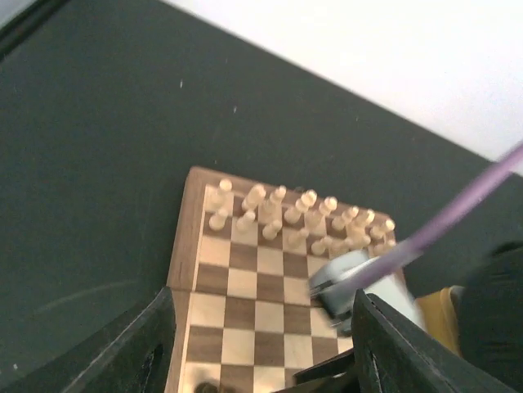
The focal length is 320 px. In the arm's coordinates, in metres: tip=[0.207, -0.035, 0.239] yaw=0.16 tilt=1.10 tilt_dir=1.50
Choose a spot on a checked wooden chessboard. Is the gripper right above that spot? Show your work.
Checked wooden chessboard: pixel (251, 329)
Going straight down, the gripper lands at: (153, 378)
Offset right in the picture ≈ 0.079 m
Offset up in the picture ≈ 0.042 m
Picture right, in the arm's axes = (cos(yaw), sin(yaw)) = (cos(0.16), sin(0.16)) = (0.987, 0.159)
Picture up, in the arm's axes = (-sin(yaw), cos(yaw)) = (-0.159, 0.987)
Move = offset right * picture right + offset up * picture up = 0.079 * (0.987, 0.159) + 0.042 * (-0.159, 0.987) = (0.071, 0.054) m
Goal = tip + move = (0.207, -0.035) + (0.071, 0.054) = (0.278, 0.019) m
Length of the move = sqrt(0.071^2 + 0.054^2) = 0.089 m
Lined up (within 0.02 m)? 0.089 >= 0.02, so no
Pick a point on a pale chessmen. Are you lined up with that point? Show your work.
Pale chessmen: pixel (216, 221)
Going straight down, the gripper lands at: (153, 378)
Offset right in the picture ≈ 0.031 m
Offset up in the picture ≈ 0.141 m
Picture right, in the arm's axes = (cos(yaw), sin(yaw)) = (cos(0.16), sin(0.16)) = (0.987, 0.159)
Picture up, in the arm's axes = (-sin(yaw), cos(yaw)) = (-0.159, 0.987)
Move = offset right * picture right + offset up * picture up = 0.031 * (0.987, 0.159) + 0.141 * (-0.159, 0.987) = (0.008, 0.144) m
Goal = tip + move = (0.207, -0.035) + (0.008, 0.144) = (0.215, 0.109) m
Length of the move = sqrt(0.008^2 + 0.144^2) = 0.144 m
Lined up (within 0.02 m)? 0.144 >= 0.02, so no
